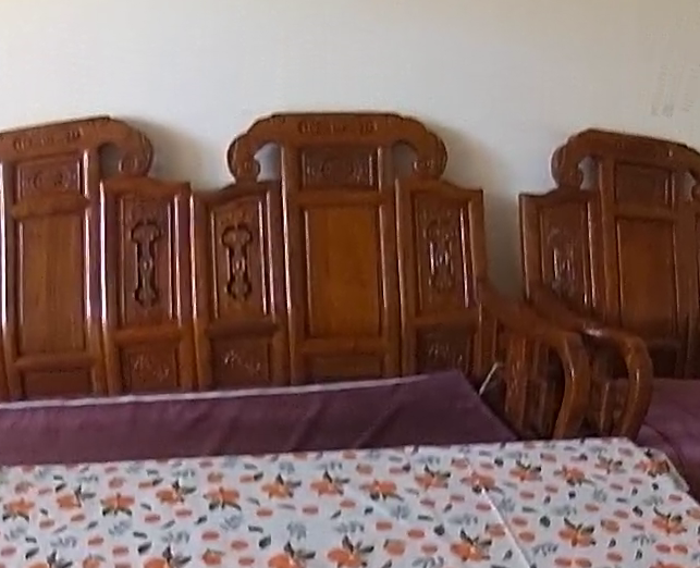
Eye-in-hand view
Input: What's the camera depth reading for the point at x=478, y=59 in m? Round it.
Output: 1.7 metres
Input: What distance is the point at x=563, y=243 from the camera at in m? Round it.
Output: 1.7 metres
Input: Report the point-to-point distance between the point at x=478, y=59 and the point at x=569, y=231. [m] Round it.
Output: 0.5 metres
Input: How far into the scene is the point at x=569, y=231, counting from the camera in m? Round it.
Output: 1.7 metres
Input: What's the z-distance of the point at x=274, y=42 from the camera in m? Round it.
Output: 1.6 metres
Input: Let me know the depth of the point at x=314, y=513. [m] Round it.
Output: 0.8 metres
